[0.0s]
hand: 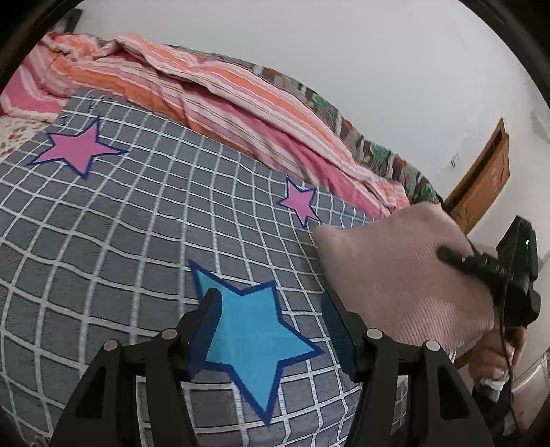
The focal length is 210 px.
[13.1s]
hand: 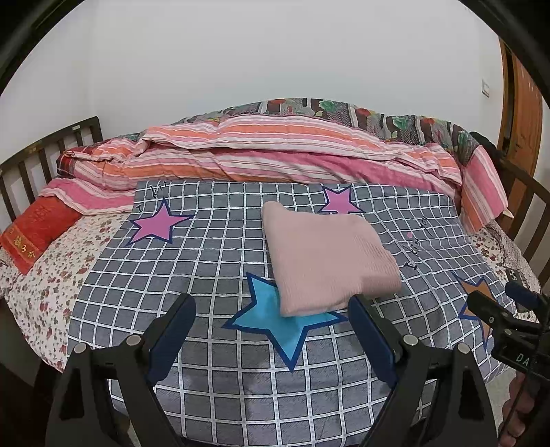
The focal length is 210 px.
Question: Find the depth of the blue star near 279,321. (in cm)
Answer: 28.1 centimeters

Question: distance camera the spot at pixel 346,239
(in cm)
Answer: 37.3 centimeters

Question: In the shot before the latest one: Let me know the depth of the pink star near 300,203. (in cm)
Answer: 48.1 centimeters

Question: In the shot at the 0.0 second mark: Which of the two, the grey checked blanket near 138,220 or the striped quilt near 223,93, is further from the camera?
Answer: The striped quilt

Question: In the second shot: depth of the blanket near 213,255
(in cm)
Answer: 39.5 centimeters

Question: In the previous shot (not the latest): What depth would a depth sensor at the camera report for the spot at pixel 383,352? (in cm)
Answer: 6.3 centimeters

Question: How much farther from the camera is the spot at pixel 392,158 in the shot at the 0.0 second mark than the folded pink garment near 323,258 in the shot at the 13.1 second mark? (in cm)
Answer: 33.9 centimeters

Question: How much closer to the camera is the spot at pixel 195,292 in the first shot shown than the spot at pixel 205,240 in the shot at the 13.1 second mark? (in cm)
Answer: 24.4 centimeters

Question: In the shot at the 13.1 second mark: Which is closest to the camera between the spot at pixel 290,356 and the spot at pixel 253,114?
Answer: The spot at pixel 290,356

